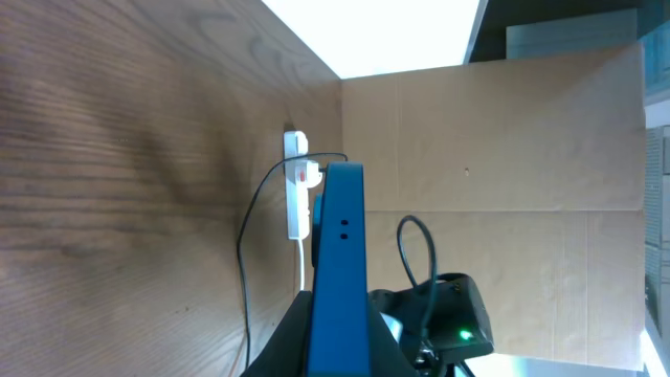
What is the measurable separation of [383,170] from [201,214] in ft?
2.241

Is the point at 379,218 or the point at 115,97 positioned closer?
the point at 115,97

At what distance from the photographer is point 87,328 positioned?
0.269 meters

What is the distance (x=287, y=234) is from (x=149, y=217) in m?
0.336

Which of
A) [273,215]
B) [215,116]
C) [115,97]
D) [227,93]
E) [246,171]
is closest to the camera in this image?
[115,97]

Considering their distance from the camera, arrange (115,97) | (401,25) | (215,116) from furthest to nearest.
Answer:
(401,25) → (215,116) → (115,97)

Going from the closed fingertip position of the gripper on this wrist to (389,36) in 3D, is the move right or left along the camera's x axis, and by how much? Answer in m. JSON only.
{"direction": "right", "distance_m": 0.114}

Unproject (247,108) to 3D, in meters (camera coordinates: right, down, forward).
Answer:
(-0.137, -0.122, 0.516)

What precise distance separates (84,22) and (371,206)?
2.760 feet

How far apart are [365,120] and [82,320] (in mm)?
867

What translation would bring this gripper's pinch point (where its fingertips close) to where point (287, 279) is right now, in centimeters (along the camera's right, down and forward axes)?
(-9.5, 13.8, 55.2)

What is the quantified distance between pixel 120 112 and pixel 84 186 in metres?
0.075

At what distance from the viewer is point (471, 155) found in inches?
36.92

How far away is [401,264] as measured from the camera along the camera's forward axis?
3.329 feet

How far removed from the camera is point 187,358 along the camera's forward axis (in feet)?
1.247

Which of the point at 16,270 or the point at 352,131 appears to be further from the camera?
the point at 352,131

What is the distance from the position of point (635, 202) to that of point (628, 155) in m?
0.118

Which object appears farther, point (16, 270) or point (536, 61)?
point (536, 61)

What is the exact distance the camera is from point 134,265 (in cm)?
31.4

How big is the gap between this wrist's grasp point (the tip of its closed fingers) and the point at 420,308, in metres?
0.202

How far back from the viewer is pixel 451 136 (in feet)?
3.119

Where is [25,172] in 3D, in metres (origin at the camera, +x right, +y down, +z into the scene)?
(-0.213, -0.011, 0.230)

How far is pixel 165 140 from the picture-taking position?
1.160 feet

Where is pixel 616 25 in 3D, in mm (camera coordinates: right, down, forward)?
(1849, -1085, 2237)

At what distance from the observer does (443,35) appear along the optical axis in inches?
29.28

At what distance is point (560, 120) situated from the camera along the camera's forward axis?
2.830 feet

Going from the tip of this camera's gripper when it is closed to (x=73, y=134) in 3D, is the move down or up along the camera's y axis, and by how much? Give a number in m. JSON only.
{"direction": "up", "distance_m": 0.076}
